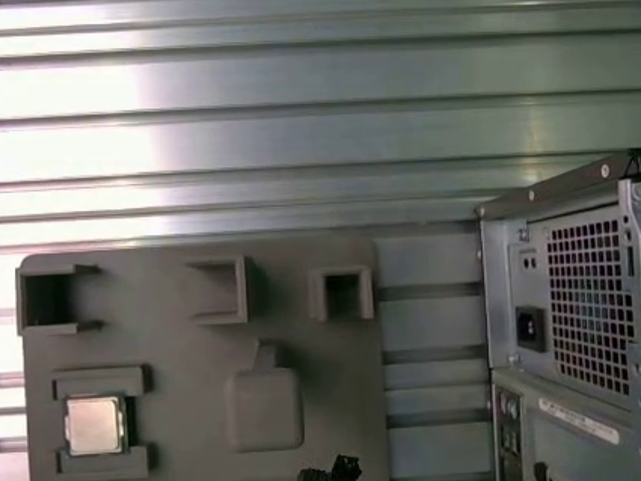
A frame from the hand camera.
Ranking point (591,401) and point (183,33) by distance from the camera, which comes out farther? point (183,33)
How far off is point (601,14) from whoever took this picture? approximately 40.1 cm
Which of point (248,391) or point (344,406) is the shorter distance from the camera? point (248,391)
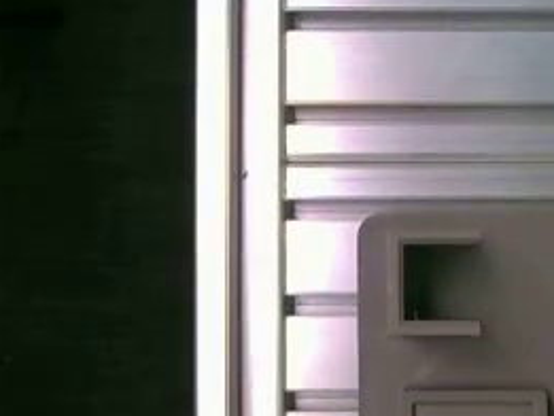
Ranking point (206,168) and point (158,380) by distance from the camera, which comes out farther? point (158,380)
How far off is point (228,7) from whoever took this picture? approximately 37.0 cm
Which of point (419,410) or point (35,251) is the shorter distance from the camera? point (419,410)
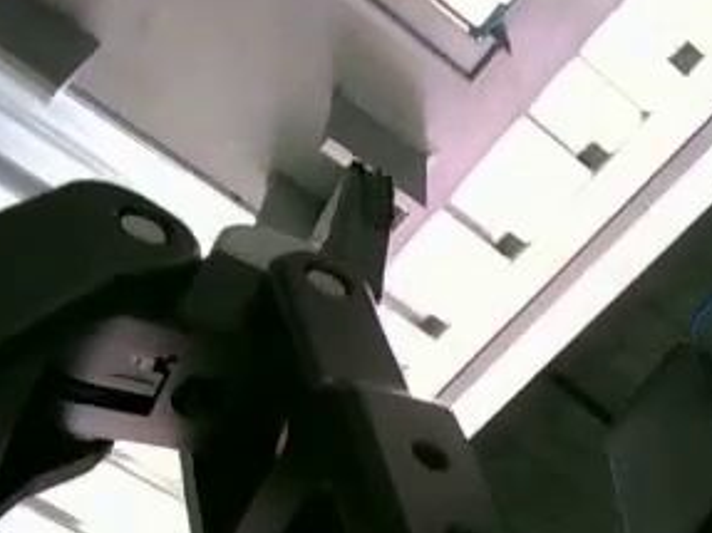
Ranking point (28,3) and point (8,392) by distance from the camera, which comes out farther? point (28,3)
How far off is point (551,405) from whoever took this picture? approximately 138.3 cm
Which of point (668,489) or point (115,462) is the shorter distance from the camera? point (668,489)
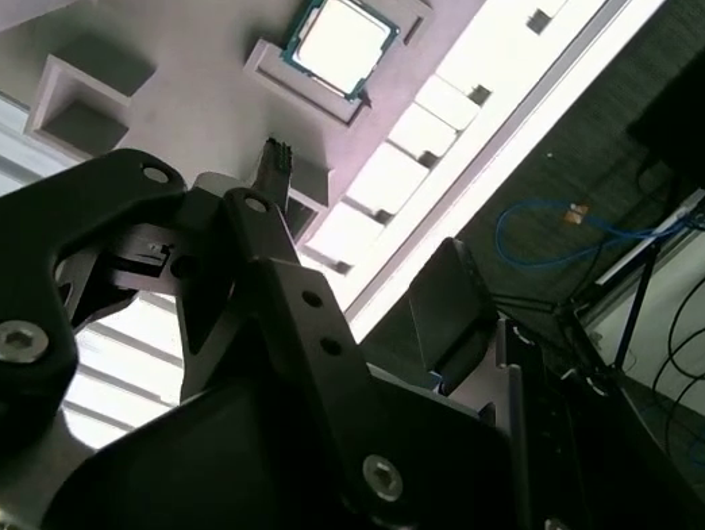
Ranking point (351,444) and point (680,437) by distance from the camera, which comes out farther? point (680,437)
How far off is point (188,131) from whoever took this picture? approximately 25.4 cm
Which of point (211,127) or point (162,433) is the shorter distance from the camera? point (162,433)
